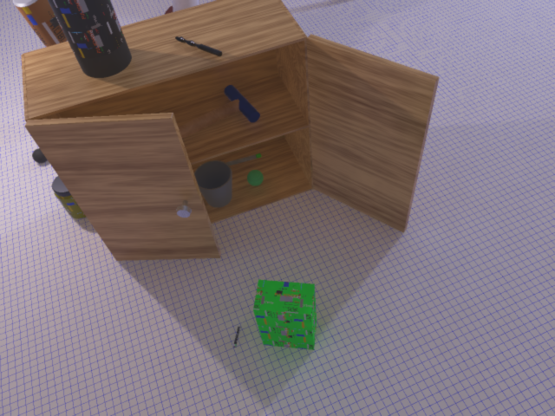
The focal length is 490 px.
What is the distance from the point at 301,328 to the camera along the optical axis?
2.842 ft

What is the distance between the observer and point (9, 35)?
1.719 metres

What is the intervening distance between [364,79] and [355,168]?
23.5 cm

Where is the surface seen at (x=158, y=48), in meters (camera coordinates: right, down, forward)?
(-0.212, -0.284, 0.868)

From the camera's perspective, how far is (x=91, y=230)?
1.166 m

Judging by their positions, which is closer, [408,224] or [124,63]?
[124,63]

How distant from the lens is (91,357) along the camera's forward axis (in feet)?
3.200

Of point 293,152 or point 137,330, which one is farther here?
point 293,152

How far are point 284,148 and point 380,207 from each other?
323mm

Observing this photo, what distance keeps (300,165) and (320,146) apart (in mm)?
177

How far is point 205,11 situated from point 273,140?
1.400 feet

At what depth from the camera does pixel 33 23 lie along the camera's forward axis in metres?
1.075

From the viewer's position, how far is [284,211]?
115.1 centimetres

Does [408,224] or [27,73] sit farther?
[408,224]

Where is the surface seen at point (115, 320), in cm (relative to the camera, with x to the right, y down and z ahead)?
(-33.7, 23.4, 102.0)

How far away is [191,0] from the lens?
1.270 m

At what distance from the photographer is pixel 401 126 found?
85.8 centimetres

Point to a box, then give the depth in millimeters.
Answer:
(286, 314), 827 millimeters
